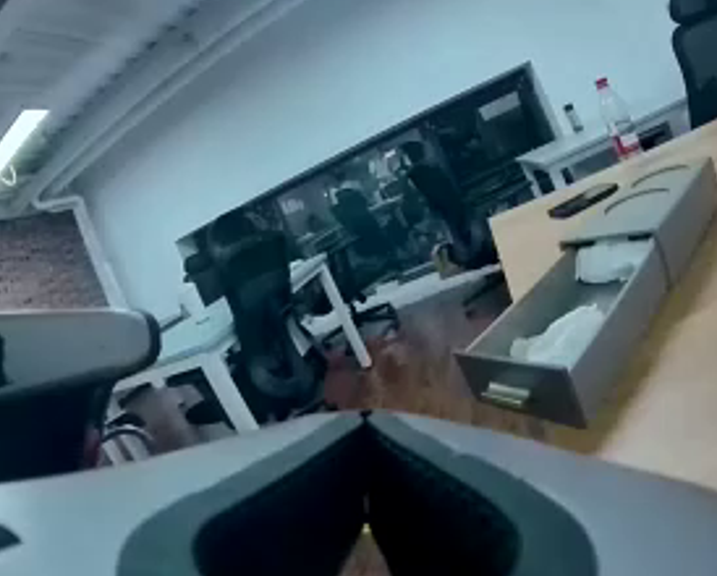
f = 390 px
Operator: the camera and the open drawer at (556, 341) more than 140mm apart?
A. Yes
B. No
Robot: A. Yes
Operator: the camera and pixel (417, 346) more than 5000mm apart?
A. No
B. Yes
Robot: A. No
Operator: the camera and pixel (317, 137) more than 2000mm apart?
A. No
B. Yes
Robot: B. Yes
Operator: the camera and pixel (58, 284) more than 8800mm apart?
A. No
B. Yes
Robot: A. No
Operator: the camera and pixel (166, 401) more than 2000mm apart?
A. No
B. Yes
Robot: B. Yes
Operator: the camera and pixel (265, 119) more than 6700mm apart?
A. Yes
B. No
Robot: B. No
